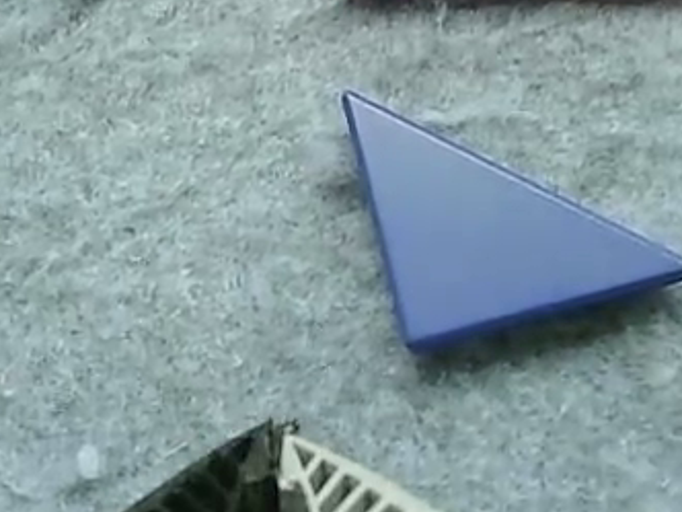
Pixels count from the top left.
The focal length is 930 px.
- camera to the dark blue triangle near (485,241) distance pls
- Maybe 15.1 centimetres.
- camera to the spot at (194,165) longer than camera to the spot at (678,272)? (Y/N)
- Y
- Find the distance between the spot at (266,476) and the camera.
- It's 11.8 centimetres away.
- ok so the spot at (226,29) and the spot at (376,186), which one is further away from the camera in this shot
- Looks like the spot at (226,29).
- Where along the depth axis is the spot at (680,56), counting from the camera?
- Approximately 16.5 centimetres.
